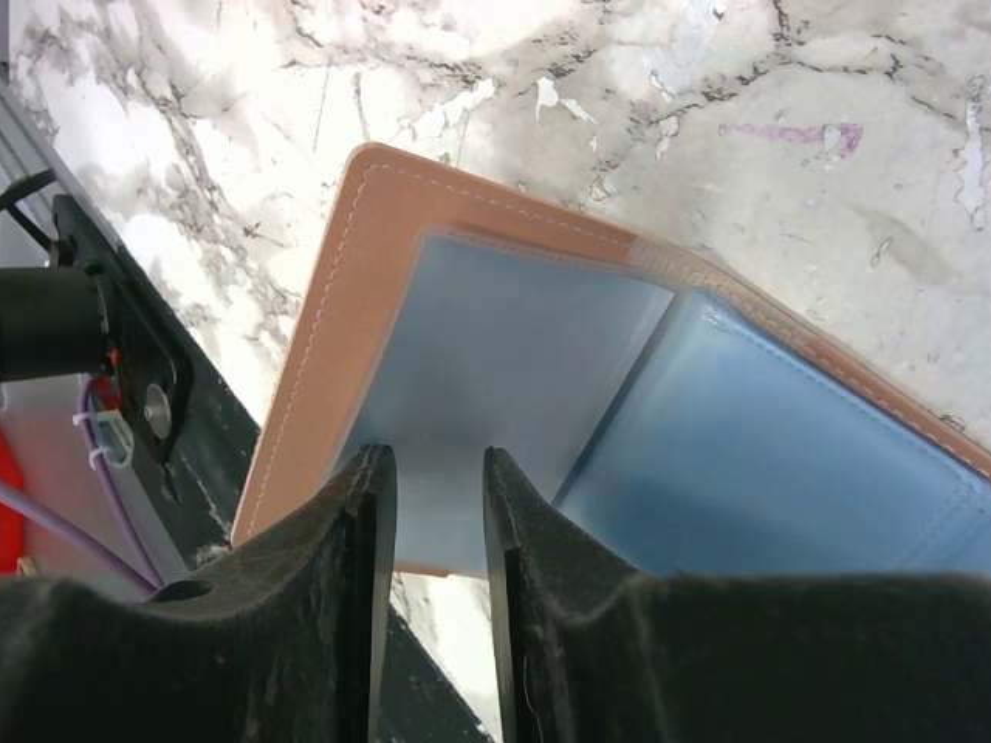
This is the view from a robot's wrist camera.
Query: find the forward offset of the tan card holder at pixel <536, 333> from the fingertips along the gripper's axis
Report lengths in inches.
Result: 0.5
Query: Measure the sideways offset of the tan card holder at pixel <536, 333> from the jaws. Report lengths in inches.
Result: 0.8 to the right
